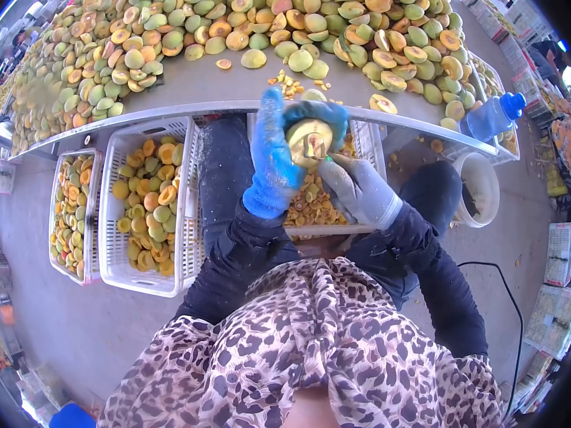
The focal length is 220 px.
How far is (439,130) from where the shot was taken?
1.206ft

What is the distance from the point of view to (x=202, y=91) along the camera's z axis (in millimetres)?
434

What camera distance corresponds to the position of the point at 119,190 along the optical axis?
23.64 inches

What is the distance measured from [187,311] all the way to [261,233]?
14.6 cm

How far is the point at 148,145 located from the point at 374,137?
0.733 m

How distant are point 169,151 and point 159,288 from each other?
1.386 ft

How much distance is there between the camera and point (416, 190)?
408mm

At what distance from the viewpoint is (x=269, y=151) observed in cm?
21.0

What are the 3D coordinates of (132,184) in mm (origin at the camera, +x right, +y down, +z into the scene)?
(-513, -100, 604)

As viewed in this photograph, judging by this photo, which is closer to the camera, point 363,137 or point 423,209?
point 423,209

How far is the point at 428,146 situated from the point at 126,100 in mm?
1166

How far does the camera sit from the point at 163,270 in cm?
64.8

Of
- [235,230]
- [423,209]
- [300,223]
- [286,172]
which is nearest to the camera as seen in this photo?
[286,172]

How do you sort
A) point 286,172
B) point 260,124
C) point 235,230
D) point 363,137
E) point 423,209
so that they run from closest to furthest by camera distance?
point 260,124
point 286,172
point 235,230
point 423,209
point 363,137

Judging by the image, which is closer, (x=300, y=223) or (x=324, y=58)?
(x=324, y=58)

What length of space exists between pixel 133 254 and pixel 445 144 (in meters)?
1.334

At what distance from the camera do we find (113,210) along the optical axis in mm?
575

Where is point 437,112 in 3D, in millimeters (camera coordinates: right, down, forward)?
(393, -254, 413)

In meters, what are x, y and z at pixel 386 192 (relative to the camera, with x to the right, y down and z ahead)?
(0.120, -0.025, 0.240)

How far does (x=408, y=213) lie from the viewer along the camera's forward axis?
235 millimetres

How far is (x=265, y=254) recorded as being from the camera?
0.289 meters

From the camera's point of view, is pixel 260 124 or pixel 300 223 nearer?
pixel 260 124

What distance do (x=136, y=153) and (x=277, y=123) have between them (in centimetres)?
68.7
